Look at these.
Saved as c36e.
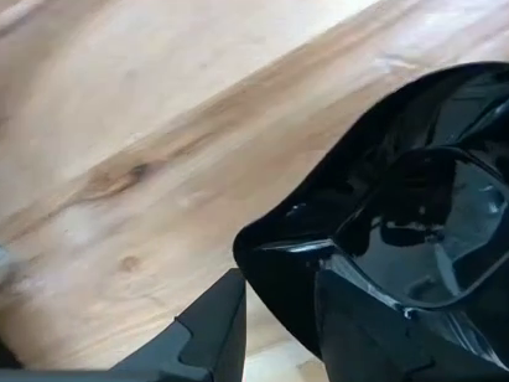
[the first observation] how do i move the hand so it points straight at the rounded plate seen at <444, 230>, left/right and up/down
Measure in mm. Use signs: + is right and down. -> (+41, -17)
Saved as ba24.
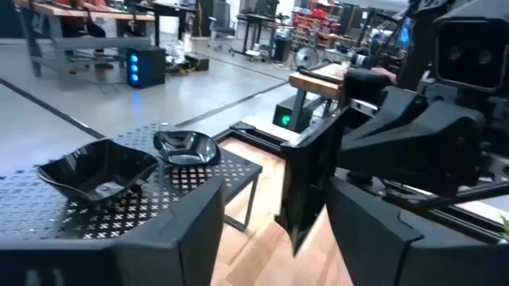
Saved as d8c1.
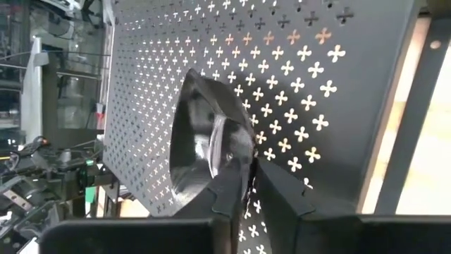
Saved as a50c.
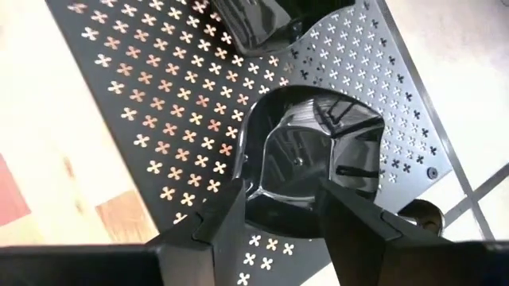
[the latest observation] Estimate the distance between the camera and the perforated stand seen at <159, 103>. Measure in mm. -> 146
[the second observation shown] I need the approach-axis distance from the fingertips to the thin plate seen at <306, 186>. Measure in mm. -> 9
